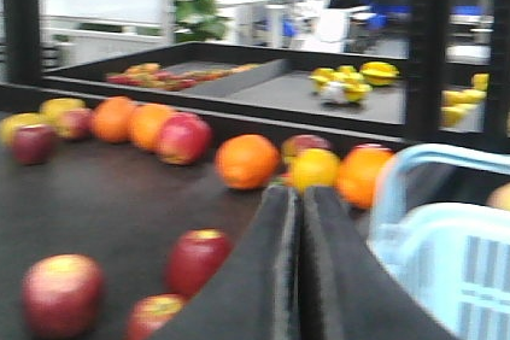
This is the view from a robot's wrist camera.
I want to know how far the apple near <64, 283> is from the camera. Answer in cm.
57.1 cm.
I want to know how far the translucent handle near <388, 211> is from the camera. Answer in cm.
44.2 cm.
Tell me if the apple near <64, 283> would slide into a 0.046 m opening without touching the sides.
Nope.
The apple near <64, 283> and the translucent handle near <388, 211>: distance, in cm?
32.9 cm.
